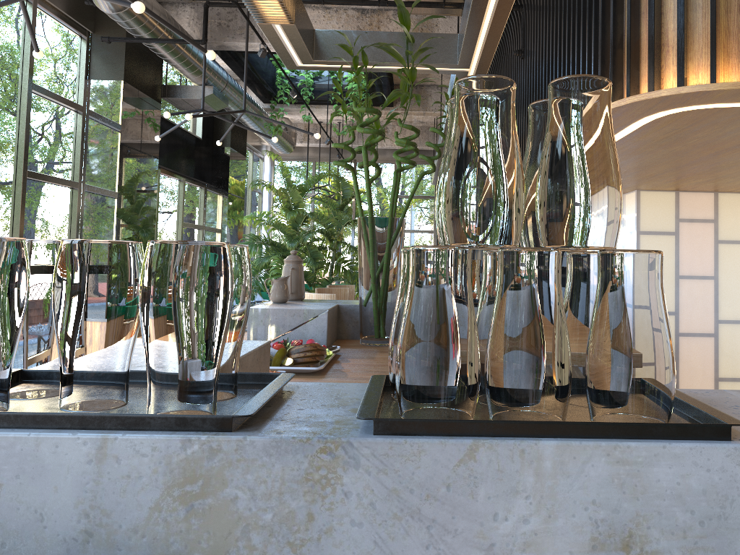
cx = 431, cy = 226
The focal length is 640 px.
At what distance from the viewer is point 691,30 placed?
243 centimetres

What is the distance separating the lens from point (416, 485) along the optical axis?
68cm

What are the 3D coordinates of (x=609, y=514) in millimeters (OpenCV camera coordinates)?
(192, 309, 688)

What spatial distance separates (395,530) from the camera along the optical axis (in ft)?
2.23

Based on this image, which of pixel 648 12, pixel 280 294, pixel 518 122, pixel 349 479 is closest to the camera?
pixel 349 479

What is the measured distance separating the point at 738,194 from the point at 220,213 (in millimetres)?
8236

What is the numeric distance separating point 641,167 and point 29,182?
5450 millimetres

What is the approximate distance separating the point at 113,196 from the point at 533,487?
7.11m

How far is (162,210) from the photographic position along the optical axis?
9163mm

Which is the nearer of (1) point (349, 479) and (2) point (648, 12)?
(1) point (349, 479)

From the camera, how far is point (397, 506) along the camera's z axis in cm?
68

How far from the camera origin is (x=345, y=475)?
683mm

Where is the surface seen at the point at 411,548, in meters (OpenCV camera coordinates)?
(-0.02, 0.34, 0.68)

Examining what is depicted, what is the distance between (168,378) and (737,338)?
5.35m

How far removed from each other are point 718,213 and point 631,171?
1462mm

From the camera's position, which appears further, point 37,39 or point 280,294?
point 37,39

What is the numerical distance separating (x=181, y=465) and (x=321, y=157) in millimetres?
14726

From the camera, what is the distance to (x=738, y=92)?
7.57ft

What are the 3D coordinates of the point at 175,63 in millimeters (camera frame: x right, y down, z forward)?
(-2803, -1783, 7020)

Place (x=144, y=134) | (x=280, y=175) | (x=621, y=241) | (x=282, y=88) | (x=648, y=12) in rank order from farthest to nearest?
(x=280, y=175), (x=282, y=88), (x=144, y=134), (x=621, y=241), (x=648, y=12)

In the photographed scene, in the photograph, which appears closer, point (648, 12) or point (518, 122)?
point (648, 12)

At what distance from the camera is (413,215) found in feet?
49.8

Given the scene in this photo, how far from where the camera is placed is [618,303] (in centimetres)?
75
